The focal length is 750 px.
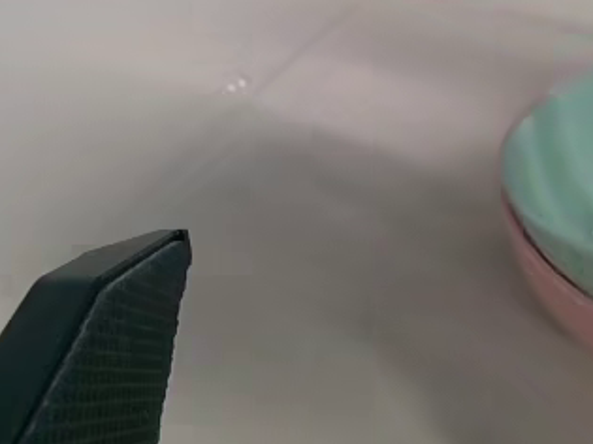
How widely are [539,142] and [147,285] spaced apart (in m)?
0.192

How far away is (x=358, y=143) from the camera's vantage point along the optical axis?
33.5cm

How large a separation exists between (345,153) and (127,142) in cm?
11.3

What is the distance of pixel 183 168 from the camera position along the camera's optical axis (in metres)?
0.350

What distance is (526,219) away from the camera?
0.216 metres

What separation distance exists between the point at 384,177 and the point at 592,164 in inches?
3.52

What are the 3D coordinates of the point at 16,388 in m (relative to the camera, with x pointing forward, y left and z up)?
(0.066, 0.023, -0.014)

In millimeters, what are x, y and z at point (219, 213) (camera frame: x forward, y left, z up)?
(324, 32, 4)

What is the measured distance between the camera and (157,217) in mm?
331

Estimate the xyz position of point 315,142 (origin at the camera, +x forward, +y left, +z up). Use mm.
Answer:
(343, -9, 37)

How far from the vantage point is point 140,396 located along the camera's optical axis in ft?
0.275

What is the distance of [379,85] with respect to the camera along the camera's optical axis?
36.4 cm

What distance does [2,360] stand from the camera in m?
0.069

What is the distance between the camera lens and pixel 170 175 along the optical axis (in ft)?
1.146

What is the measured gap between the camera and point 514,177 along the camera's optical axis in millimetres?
233
